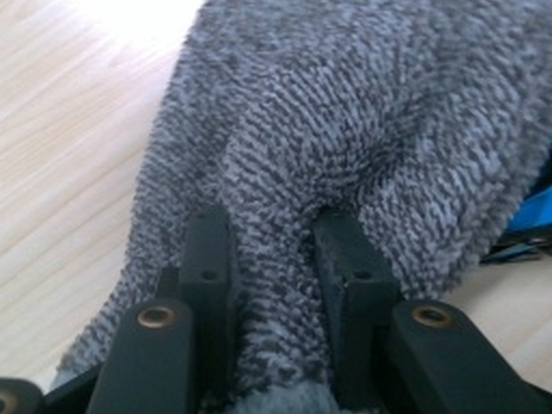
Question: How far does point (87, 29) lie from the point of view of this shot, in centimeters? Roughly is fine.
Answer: Somewhere near 22 centimeters.

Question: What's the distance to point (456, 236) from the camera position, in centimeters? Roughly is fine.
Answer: It's 10 centimeters away.

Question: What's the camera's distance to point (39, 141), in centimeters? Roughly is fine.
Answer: Around 19 centimeters.

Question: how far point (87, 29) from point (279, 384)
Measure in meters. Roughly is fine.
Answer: The distance is about 0.21 meters.

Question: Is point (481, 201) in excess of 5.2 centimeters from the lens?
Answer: Yes.

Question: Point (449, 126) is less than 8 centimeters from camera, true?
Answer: No.

